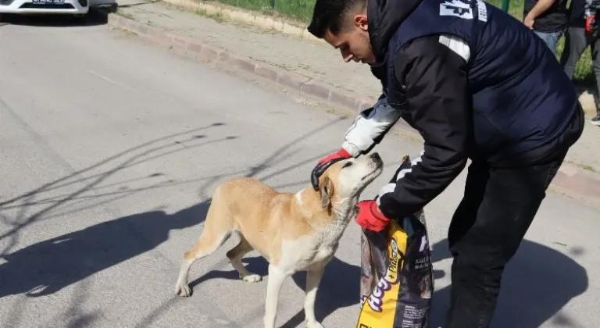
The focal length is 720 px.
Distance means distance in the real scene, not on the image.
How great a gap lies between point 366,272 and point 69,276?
76.1 inches

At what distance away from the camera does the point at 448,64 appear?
2523mm

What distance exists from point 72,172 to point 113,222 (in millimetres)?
1092

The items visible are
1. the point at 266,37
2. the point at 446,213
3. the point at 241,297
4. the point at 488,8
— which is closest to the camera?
the point at 488,8

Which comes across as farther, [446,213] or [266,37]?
[266,37]

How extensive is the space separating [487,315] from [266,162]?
3468mm

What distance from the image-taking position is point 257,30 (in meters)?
12.0

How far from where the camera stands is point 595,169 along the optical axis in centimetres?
628

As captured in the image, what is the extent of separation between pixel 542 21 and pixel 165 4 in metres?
8.27

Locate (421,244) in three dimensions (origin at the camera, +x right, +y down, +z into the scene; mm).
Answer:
(584, 389, 3441)

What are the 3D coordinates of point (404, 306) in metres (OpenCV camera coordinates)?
(0.50, 0.68, 3.41)

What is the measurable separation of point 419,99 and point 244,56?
24.4 feet

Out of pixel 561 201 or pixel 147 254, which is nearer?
pixel 147 254

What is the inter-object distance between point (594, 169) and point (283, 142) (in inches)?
113

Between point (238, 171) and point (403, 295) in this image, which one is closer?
point (403, 295)

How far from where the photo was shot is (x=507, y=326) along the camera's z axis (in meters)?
4.11

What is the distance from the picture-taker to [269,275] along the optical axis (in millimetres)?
3738

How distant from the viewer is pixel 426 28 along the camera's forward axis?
8.29 feet

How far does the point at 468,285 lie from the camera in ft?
10.8

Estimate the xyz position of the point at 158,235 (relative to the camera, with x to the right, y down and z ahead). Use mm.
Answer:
(-986, 500, 5000)

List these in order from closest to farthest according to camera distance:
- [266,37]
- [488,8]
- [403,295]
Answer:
[488,8] < [403,295] < [266,37]

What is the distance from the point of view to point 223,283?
4434 millimetres

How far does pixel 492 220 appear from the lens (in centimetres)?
309
